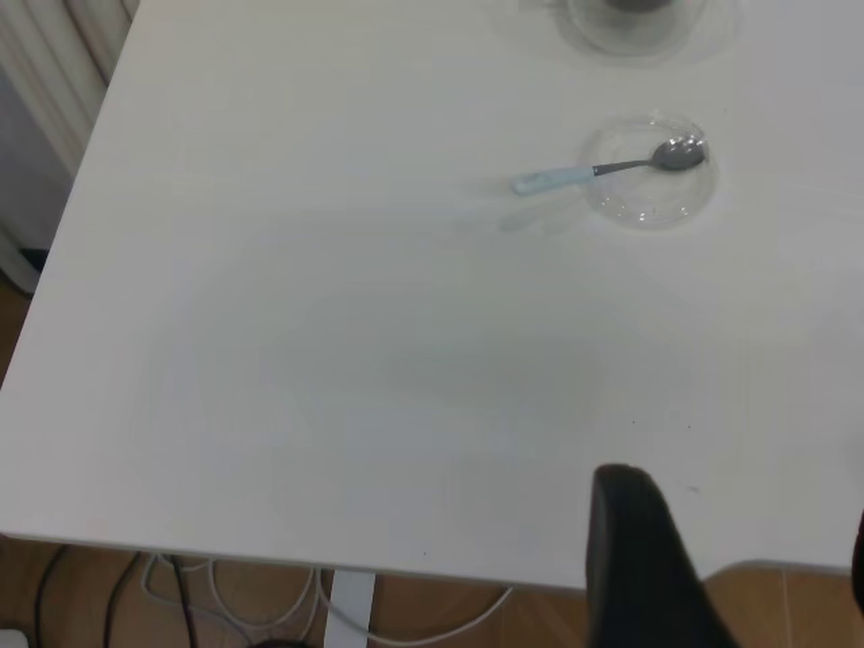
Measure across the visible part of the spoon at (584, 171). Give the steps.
True span ~ 13.2 cm
Opposite edges: (511, 185), (705, 149)
Span in pixels = sqrt((705 - 511)**2 + (185 - 149)**2) = 197 px
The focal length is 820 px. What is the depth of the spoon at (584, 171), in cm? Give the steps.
Distance = focal length * true span / span in pixels = 820 * 13.2 / 197 = 54.9 cm
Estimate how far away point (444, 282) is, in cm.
52.6
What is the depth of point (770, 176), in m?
0.552
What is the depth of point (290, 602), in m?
1.307
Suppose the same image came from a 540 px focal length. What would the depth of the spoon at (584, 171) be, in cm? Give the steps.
Distance = focal length * true span / span in pixels = 540 * 13.2 / 197 = 36.2 cm
